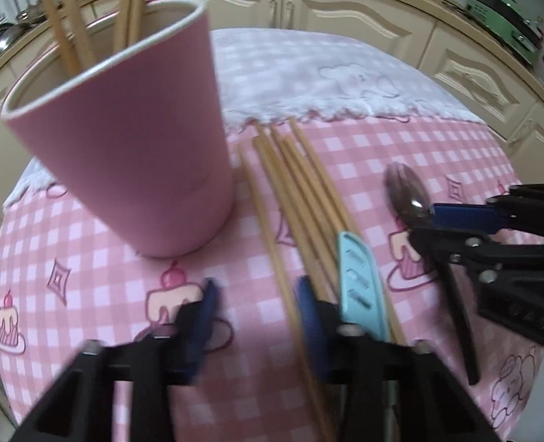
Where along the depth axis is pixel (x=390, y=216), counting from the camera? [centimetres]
about 14.8 cm

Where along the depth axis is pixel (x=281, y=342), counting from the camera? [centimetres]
about 11.4 cm

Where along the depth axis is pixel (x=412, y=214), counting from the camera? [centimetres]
about 14.0 cm

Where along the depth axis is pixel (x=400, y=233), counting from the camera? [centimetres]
about 14.4 cm

